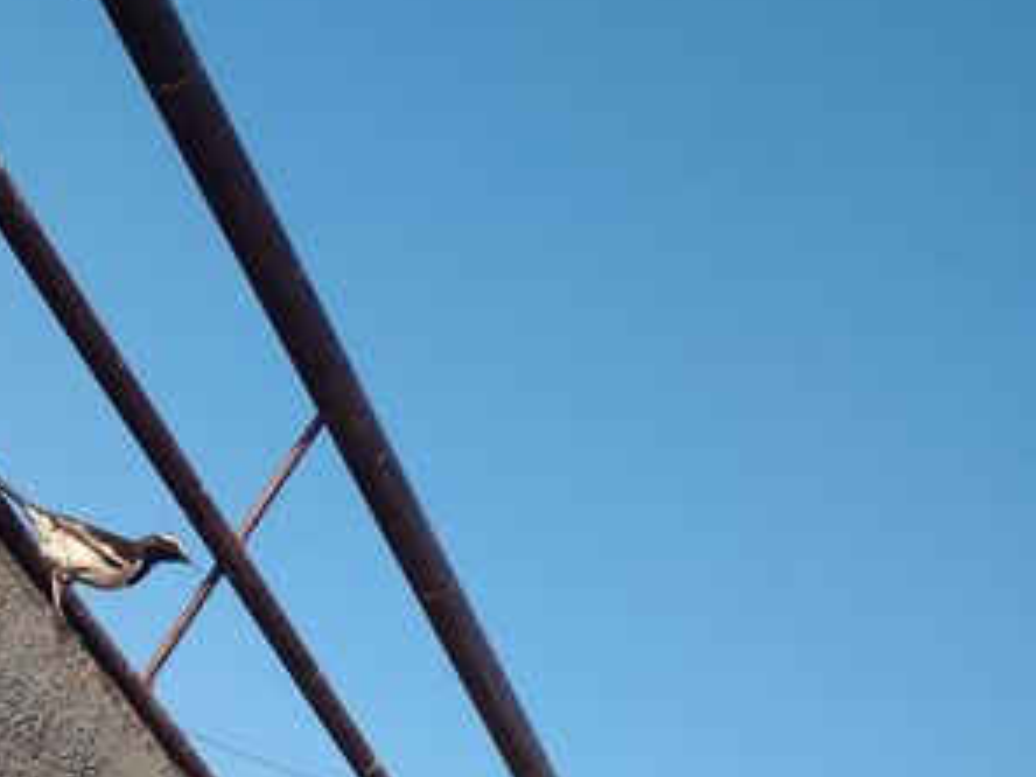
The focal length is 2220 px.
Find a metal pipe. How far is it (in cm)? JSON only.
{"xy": [243, 540], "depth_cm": 203.5}
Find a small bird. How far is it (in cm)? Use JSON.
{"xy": [89, 547], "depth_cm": 191.5}
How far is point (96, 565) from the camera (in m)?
1.911
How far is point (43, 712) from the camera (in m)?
1.867
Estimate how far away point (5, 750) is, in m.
1.844
